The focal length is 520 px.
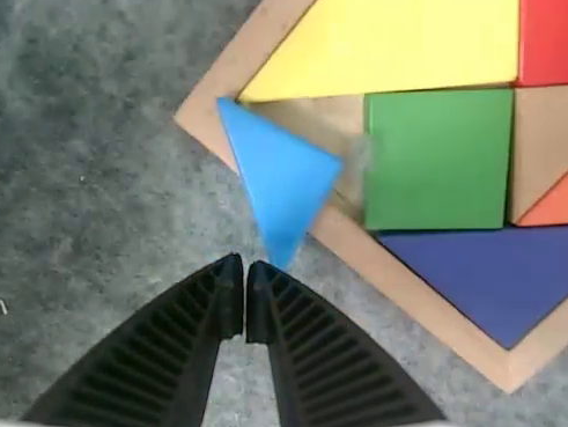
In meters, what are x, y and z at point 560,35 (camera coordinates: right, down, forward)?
(0.068, -0.044, 0.129)

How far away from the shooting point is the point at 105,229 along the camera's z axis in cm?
16.0

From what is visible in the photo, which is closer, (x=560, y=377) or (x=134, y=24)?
(x=134, y=24)

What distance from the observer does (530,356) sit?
15.6cm

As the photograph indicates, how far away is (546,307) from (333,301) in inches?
2.32

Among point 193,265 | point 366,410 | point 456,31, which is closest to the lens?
point 366,410

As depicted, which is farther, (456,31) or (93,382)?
(456,31)

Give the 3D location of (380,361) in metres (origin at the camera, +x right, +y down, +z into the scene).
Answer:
(0.017, 0.026, 0.095)

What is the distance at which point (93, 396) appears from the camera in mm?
84

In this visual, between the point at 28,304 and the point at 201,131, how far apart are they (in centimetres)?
8.2

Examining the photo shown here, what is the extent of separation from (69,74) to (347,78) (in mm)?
79

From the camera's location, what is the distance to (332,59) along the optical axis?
0.442 ft

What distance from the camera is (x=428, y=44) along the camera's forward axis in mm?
132

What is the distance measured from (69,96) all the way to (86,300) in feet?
0.21

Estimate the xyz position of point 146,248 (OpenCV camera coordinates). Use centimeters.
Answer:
(-4.2, 1.1, 16.1)

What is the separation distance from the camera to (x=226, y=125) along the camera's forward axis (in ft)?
0.45

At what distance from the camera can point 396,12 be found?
0.428 ft

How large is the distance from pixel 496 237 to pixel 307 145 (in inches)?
2.27

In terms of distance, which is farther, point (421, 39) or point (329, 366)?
point (421, 39)

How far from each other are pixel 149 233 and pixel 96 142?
3.1 cm

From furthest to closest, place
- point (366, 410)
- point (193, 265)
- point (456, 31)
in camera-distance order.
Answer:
point (193, 265)
point (456, 31)
point (366, 410)

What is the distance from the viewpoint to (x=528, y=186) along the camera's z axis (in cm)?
14.3

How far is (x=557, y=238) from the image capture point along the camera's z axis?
14.5 centimetres
